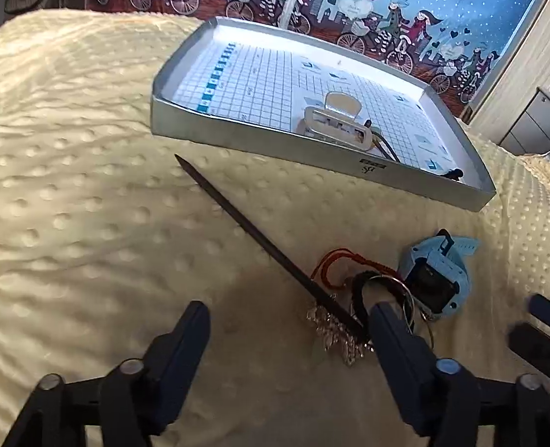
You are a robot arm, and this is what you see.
depth of the point at (x=197, y=214)
(a) 36mm
(b) 181mm
(c) 106mm
(d) 62mm
(b)
Say whether the point at (x=436, y=399) is located less than 100mm from the camera that shot this.
(a) No
(b) Yes
(b)
Judging by depth only, is the point at (x=219, y=53) nearer to the viewer than the point at (x=200, y=142)?
(a) No
(b) Yes
(a)
Depth reading at the point at (x=45, y=344)?
(a) 65mm
(b) 98mm
(b)
What depth would a depth sensor at the camera report for the point at (x=218, y=183)?
(a) 204mm
(b) 107mm
(a)
Tell me the distance from the camera to the point at (x=174, y=127).
(a) 735mm
(b) 323mm
(c) 214mm
(d) 487mm
(c)
